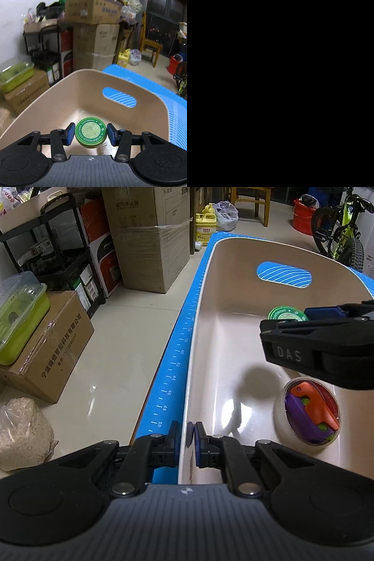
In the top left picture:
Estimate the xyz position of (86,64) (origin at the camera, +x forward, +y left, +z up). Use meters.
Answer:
(0.929, 0.061, 0.259)

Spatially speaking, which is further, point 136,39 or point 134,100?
point 136,39

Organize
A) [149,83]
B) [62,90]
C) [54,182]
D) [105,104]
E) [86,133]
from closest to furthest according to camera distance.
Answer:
[54,182] → [86,133] → [62,90] → [105,104] → [149,83]

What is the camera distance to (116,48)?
3.603 feet

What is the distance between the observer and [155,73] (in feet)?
5.008

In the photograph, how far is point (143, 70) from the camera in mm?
1504

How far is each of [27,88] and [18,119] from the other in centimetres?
69.3

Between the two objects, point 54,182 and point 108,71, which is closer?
point 54,182

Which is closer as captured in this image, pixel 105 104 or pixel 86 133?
pixel 86 133

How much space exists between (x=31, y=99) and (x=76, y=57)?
54.8 centimetres

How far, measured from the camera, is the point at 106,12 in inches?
25.55

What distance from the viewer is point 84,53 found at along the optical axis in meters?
0.870

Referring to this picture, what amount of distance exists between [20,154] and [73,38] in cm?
96.3

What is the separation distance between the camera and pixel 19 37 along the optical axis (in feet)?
2.411

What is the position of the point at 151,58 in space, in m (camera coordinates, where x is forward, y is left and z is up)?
(1.880, -1.167, 0.733)

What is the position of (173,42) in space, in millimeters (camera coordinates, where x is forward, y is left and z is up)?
(2012, -2101, 1391)

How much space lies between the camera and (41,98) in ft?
0.508

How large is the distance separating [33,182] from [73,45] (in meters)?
1.003

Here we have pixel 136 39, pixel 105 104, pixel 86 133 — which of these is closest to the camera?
pixel 86 133

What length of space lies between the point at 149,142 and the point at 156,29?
314.2cm

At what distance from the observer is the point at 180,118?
0.971 feet

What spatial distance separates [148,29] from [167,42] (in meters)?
0.625

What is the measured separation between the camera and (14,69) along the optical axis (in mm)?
633
